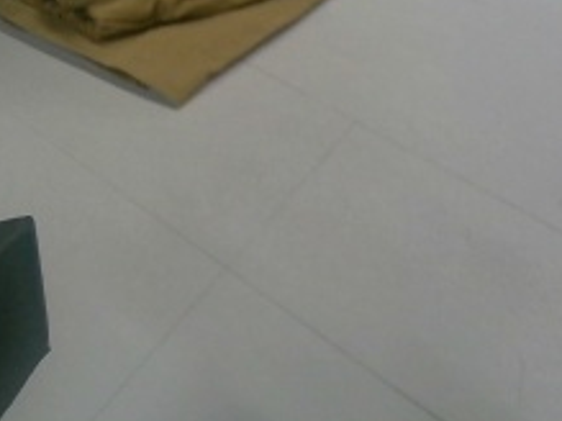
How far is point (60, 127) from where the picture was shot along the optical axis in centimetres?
25.5

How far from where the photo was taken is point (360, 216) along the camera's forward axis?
0.755 feet

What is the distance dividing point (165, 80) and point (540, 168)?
0.566ft

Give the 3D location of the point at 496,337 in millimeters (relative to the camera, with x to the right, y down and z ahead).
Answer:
(78, 46, 204)

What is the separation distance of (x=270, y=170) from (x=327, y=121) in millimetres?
37

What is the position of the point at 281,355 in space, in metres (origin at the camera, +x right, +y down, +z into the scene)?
(0.000, 0.052, 0.200)

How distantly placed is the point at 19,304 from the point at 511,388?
17.1cm

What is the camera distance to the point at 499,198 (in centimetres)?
23.5

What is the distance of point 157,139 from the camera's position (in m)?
0.251

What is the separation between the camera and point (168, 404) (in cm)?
19.1

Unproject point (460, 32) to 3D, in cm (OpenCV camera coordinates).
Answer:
(9.2, -9.2, 28.7)

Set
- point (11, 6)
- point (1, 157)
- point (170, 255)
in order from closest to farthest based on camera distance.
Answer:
point (170, 255) < point (1, 157) < point (11, 6)

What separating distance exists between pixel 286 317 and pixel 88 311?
0.243ft

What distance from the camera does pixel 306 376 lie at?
19.6 centimetres

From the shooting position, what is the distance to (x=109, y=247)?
22.3cm

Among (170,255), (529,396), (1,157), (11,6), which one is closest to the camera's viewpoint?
(529,396)

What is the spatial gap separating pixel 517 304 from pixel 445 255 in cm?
3.1

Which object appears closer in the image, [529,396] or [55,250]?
[529,396]

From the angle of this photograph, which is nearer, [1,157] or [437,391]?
[437,391]

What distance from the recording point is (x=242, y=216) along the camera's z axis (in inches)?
9.05

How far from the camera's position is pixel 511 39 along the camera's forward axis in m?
0.284

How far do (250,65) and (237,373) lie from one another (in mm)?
151

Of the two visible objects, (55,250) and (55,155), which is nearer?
(55,250)
